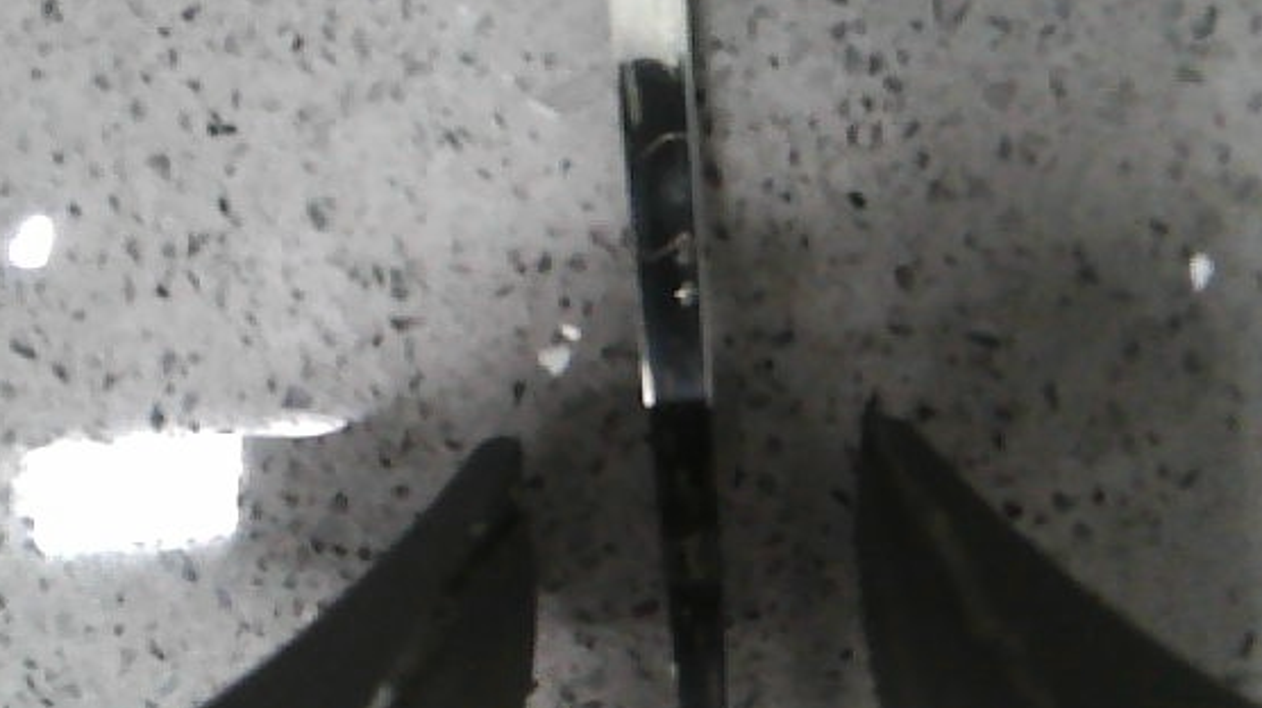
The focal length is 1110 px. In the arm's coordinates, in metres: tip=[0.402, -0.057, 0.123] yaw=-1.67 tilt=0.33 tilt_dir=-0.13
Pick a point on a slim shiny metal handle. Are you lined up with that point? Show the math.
Slim shiny metal handle: pixel (652, 144)
Spot straight below the gripper: (701, 498)
Gap right in the picture: about -0.004 m
Gap up in the picture: about 0.039 m
Picture right, in the arm's axes = (cos(yaw), sin(yaw)) = (cos(-1.67), sin(-1.67)) = (-0.099, -0.995)
Picture up, in the arm's axes = (-sin(yaw), cos(yaw)) = (0.995, -0.099)
Move = gap right * picture right + gap up * picture up = -0.004 * (-0.099, -0.995) + 0.039 * (0.995, -0.099) = (0.039, 0.000) m
Target = tip + move = (0.402, -0.057) + (0.039, 0.000) = (0.441, -0.057) m
Distance to move = sqrt(0.039^2 + 0.000^2) = 0.039 m
Lined up (within 0.02 m)? 0.039 >= 0.02, so no
